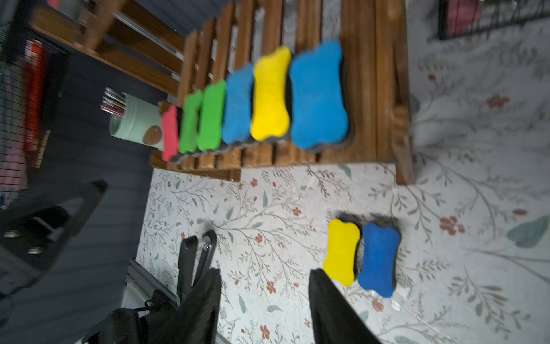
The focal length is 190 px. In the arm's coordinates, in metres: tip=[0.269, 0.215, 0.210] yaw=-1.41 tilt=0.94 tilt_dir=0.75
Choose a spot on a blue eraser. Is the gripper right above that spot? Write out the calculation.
Blue eraser: at (382, 239)
Spot straight below the gripper: (358, 248)
Error right in the picture ≈ 0.028 m
Error up in the picture ≈ 0.012 m
Picture right, in the arm's axes = (cos(yaw), sin(yaw)) = (cos(-1.41), sin(-1.41)) = (0.160, -0.987)
Picture up, in the arm's axes = (-sin(yaw), cos(yaw)) = (0.987, 0.160)
Move = error right * picture right + error up * picture up = 0.028 * (0.160, -0.987) + 0.012 * (0.987, 0.160) = (0.016, -0.026) m
Goal = tip + move = (0.269, 0.215) + (0.016, -0.026) = (0.285, 0.189) m
Distance to move = sqrt(0.016^2 + (-0.026)^2) = 0.031 m
Lined up (within 0.02 m)? 0.031 >= 0.02, so no
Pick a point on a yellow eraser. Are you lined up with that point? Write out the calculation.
Yellow eraser: at (339, 262)
Spot straight below the gripper: (358, 248)
Error right in the picture ≈ -0.024 m
Error up in the picture ≈ -0.016 m
Picture right, in the arm's axes = (cos(yaw), sin(yaw)) = (cos(-1.41), sin(-1.41)) = (0.160, -0.987)
Picture up, in the arm's axes = (-sin(yaw), cos(yaw)) = (0.987, 0.160)
Move = error right * picture right + error up * picture up = -0.024 * (0.160, -0.987) + (-0.016) * (0.987, 0.160) = (-0.020, 0.021) m
Goal = tip + move = (0.269, 0.215) + (-0.020, 0.021) = (0.249, 0.236) m
Distance to move = sqrt((-0.020)^2 + 0.021^2) = 0.029 m
Lined up (within 0.02 m)? 0.029 >= 0.02, so no
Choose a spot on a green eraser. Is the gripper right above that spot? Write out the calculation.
Green eraser: at (209, 140)
Spot straight below the gripper: (358, 248)
Error right in the picture ≈ -0.099 m
Error up in the picture ≈ 0.103 m
Picture right, in the arm's axes = (cos(yaw), sin(yaw)) = (cos(-1.41), sin(-1.41)) = (0.160, -0.987)
Picture up, in the arm's axes = (-sin(yaw), cos(yaw)) = (0.987, 0.160)
Move = error right * picture right + error up * picture up = -0.099 * (0.160, -0.987) + 0.103 * (0.987, 0.160) = (0.086, 0.114) m
Goal = tip + move = (0.269, 0.215) + (0.086, 0.114) = (0.355, 0.329) m
Distance to move = sqrt(0.086^2 + 0.114^2) = 0.143 m
Lined up (within 0.02 m)? 0.143 >= 0.02, so no
